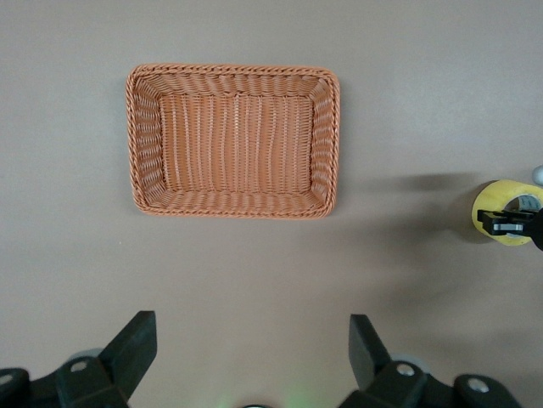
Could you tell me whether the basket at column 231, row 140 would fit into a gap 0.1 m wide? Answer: Nope.
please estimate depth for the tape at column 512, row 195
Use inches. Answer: 22.0 in.
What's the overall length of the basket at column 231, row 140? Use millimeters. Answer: 345 mm.
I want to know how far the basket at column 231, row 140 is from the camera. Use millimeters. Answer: 599 mm.
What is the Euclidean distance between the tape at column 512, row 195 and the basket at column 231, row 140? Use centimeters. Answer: 49.7 cm.
